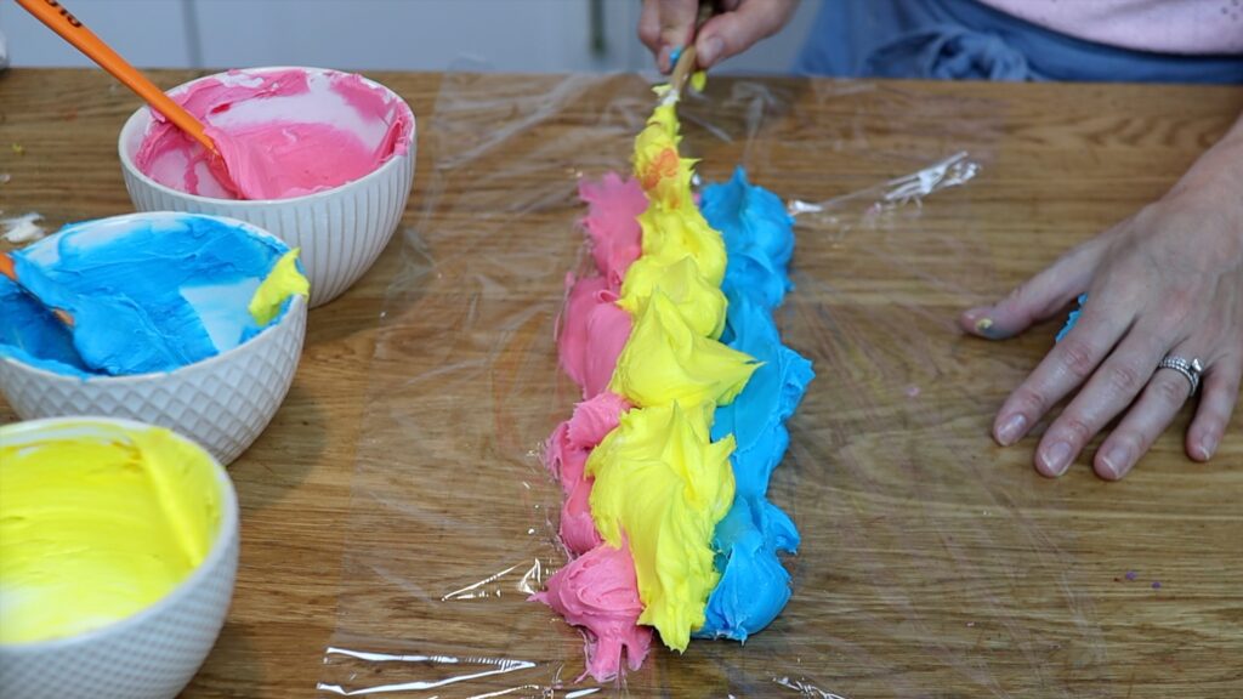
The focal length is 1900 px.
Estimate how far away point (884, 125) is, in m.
1.101
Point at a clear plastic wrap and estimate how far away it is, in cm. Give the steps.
Position in the image: (846, 466)
Endpoints: (374, 367), (1027, 454)
Apparent size = √((1027 - 374)² + (454 - 367)²) = 659 px
Real size ≈ 30.4 cm
Distance from the camera = focal length × real size / apparent size = 1900 × 30.4 / 659 = 87.6 cm
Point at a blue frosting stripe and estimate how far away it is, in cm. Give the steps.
Position in the image: (756, 407)
Endpoints: (744, 171), (744, 638)
Apparent size = 638 - 171 = 467 px
Real size ≈ 21.2 cm
Distance from the camera = focal length × real size / apparent size = 1900 × 21.2 / 467 = 86.3 cm
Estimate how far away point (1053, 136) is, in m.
1.087
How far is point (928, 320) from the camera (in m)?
0.948
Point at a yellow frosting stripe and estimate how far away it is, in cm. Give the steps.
Position in the image: (670, 399)
Endpoints: (665, 643), (670, 106)
Apparent size = √((670 - 665)² + (643 - 106)²) = 537 px
Real size ≈ 23.4 cm
Distance from the camera = focal length × real size / apparent size = 1900 × 23.4 / 537 = 82.8 cm
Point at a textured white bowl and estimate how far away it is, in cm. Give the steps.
Position in the image: (298, 219)
Endpoints: (120, 166), (395, 229)
Apparent size = √((395 - 120)² + (229 - 166)²) = 282 px
Real size ≈ 13.1 cm
Distance from the camera = focal length × real size / apparent size = 1900 × 13.1 / 282 = 88.3 cm
